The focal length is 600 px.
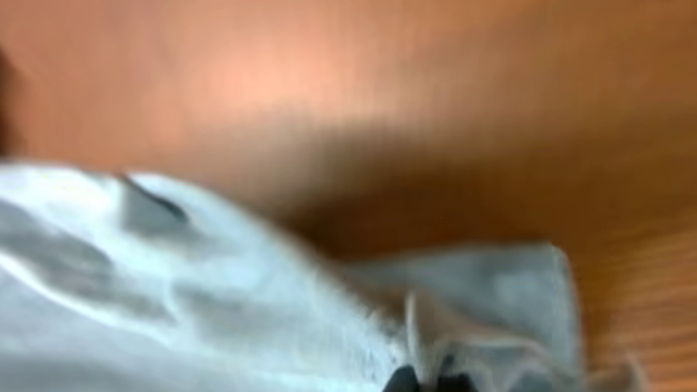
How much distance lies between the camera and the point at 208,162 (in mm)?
415

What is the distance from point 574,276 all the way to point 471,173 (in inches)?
2.95

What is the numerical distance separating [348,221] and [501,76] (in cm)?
12.5

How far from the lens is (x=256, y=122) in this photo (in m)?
0.389

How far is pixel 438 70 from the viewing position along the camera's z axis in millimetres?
317

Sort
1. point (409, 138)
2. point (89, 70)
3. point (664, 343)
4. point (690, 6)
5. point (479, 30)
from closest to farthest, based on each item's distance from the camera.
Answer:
point (690, 6)
point (664, 343)
point (479, 30)
point (409, 138)
point (89, 70)

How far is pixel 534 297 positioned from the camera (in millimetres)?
295

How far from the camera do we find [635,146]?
0.872 feet

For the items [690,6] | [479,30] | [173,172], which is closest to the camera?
[690,6]

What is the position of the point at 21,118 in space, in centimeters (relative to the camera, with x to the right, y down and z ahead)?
(-26.5, -6.4, 52.4)

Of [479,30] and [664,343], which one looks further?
[479,30]

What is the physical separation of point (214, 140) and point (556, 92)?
0.752 feet

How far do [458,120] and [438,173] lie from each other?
0.103 feet

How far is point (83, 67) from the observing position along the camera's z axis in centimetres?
47.5

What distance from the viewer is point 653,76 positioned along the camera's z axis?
0.846 feet

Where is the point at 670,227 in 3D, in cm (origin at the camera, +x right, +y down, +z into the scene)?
(15.0, 1.5, 26.1)

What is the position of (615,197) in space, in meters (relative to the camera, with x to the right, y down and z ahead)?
(0.129, 0.001, 0.274)

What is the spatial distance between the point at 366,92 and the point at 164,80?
0.164 meters

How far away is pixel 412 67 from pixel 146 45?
0.690 feet

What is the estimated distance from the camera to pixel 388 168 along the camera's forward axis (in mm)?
340

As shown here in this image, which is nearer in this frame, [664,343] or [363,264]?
[664,343]

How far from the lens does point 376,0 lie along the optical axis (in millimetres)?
333

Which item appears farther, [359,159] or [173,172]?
[173,172]
